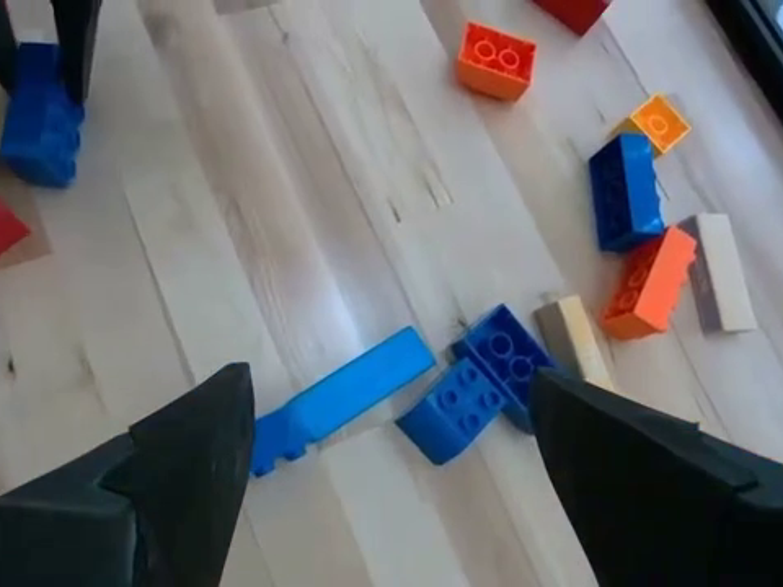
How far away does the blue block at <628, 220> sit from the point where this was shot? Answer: 0.307 metres
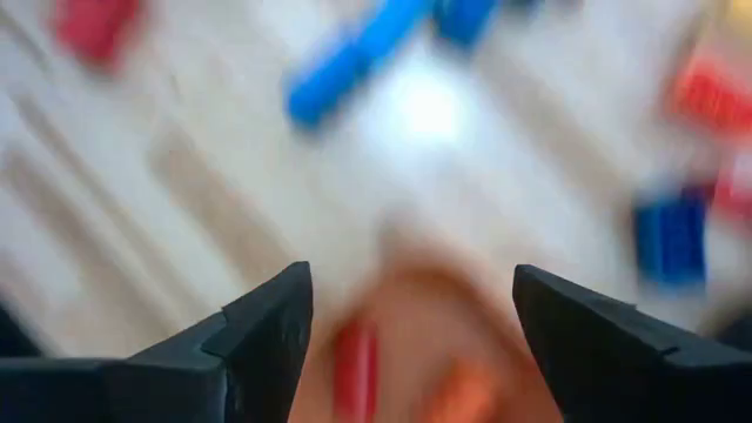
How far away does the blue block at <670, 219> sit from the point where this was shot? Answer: 0.254 metres
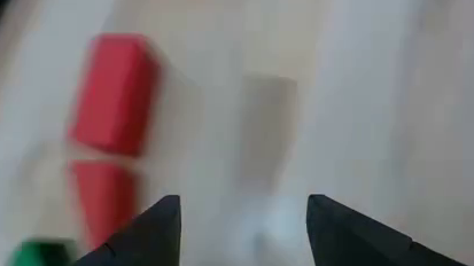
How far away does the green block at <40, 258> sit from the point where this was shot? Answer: 0.174 metres
